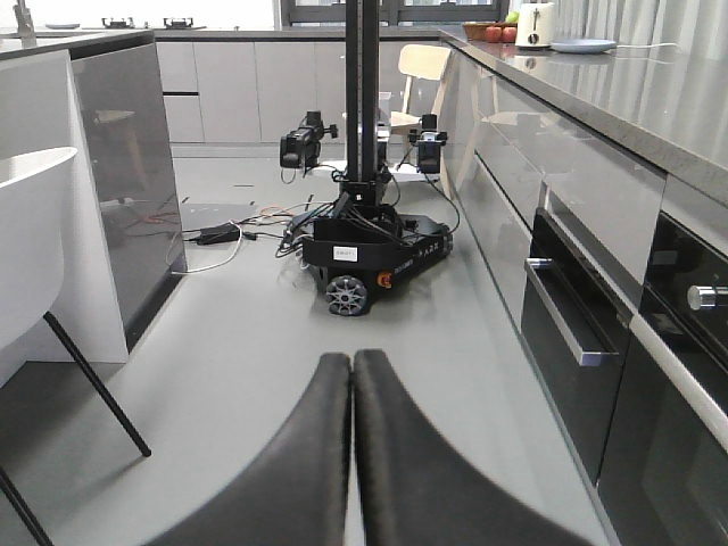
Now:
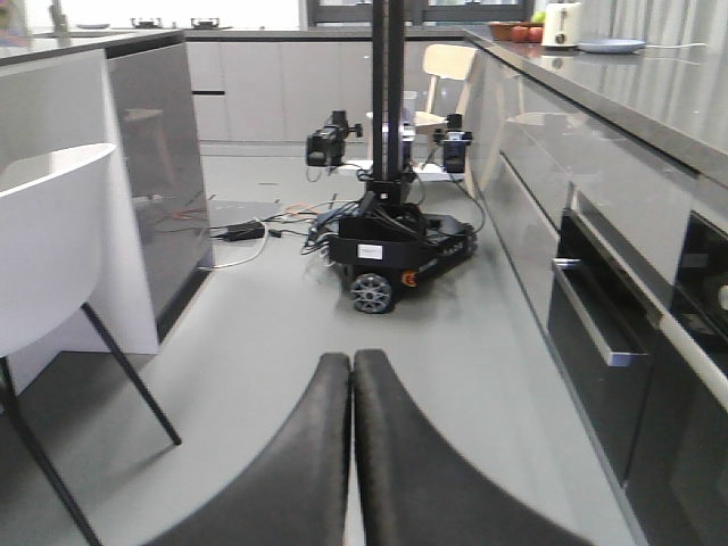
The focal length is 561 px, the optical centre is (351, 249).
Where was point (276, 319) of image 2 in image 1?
[251, 323]
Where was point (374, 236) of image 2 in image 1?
[349, 237]
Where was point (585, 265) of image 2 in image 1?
[557, 265]
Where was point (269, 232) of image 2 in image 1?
[243, 235]
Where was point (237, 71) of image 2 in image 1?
[210, 71]
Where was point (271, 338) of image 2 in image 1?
[245, 343]
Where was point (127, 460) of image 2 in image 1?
[95, 471]
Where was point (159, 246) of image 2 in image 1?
[131, 250]
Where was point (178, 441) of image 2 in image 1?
[147, 453]
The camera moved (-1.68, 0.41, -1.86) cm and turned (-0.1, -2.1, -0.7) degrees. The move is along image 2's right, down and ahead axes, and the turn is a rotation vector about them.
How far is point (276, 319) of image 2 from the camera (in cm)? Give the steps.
Same point in image 1: (251, 323)
Lens distortion: small
Corrected for the turn = (251, 323) rotated by (0.1, 2.1, 0.7) degrees = (271, 320)
Disparity in x = 271 - 276 = -5 px, too small to triangulate
Depth by eye ≈ 194.5 cm
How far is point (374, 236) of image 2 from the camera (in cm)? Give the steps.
Same point in image 1: (349, 237)
Lens distortion: small
Corrected for the turn = (349, 237) rotated by (0.1, 2.1, 0.7) degrees = (370, 236)
Disparity in x = 370 - 374 = -4 px, too small to triangulate
Depth by eye ≈ 206.9 cm
